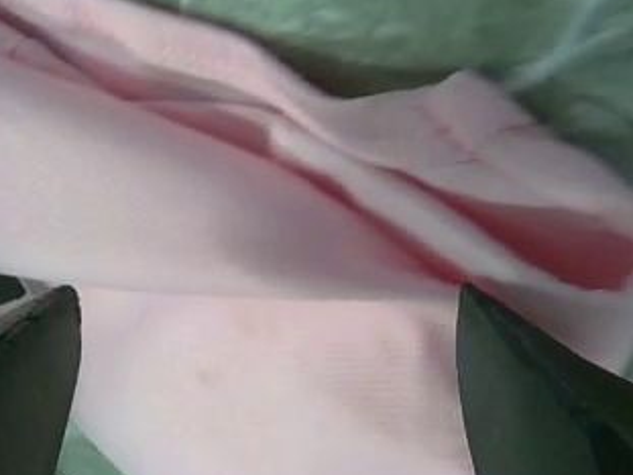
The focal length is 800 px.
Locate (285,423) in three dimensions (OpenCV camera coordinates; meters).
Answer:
(-0.008, 0.049, 0.212)

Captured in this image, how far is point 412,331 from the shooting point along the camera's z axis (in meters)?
0.169

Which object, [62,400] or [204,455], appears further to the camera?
[204,455]

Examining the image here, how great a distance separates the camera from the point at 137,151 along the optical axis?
170 millimetres

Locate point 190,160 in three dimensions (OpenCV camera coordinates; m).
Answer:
(-0.026, -0.016, 0.167)

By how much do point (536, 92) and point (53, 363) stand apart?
0.304 ft

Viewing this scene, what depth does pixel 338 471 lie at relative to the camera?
211 mm

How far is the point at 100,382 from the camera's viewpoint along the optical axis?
0.845 ft

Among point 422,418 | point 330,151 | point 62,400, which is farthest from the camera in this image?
point 422,418

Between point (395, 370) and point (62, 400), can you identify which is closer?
point (62, 400)

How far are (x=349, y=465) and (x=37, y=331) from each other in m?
0.106

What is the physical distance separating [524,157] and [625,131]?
17mm

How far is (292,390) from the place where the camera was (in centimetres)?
20.4

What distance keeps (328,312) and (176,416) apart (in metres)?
0.083

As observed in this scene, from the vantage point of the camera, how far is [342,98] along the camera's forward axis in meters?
0.162

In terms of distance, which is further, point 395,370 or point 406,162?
point 395,370

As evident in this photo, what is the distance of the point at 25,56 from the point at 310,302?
93 mm

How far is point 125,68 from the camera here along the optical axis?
18.4cm

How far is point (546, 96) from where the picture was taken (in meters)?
0.135

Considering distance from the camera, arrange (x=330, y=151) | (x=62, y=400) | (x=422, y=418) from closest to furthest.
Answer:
(x=62, y=400)
(x=330, y=151)
(x=422, y=418)

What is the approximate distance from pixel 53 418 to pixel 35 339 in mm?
17

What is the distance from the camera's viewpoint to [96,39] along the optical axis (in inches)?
7.29

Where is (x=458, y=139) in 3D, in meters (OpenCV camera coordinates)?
(0.025, -0.017, 0.142)
